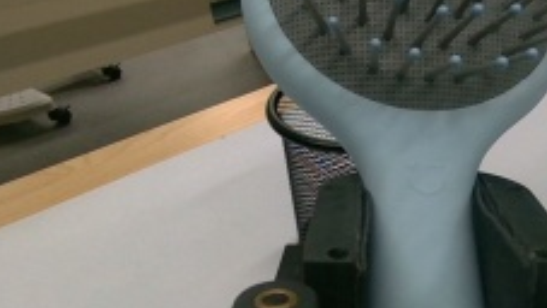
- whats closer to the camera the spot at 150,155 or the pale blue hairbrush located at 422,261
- The pale blue hairbrush located at 422,261.
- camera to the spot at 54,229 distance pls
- About 37.2 cm from the camera.
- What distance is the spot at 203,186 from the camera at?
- Around 38.6 cm.
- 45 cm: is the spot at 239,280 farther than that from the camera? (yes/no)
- No.
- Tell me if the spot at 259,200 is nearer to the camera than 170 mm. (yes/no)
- No.
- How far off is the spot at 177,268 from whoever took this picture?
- Maybe 32.0 cm.
